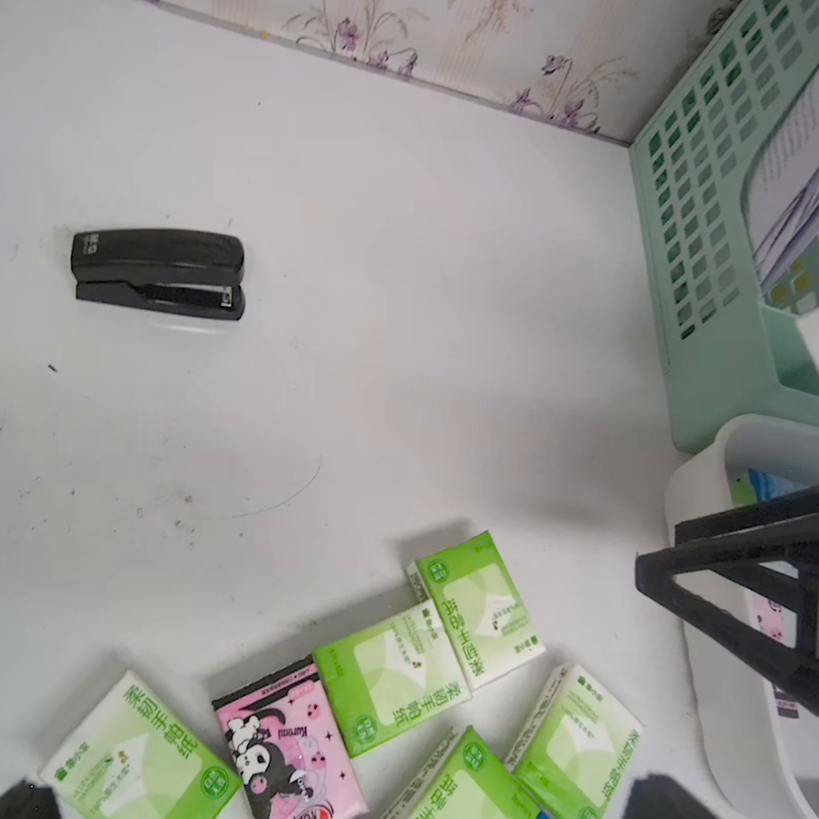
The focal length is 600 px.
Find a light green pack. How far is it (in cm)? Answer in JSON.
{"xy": [134, 770], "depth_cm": 26.6}
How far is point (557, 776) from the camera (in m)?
0.313
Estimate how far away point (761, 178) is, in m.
0.438
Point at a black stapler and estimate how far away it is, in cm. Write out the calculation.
Position in the image: (175, 272)
Edges: (70, 261), (241, 278)
Size in the image = √((241 - 70)² + (278 - 261)²) = 172 px
Real size ≈ 10.0 cm
Depth = focal length × real size / size in the image = 600 × 10.0 / 172 = 34.9 cm
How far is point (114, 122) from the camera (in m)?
0.440
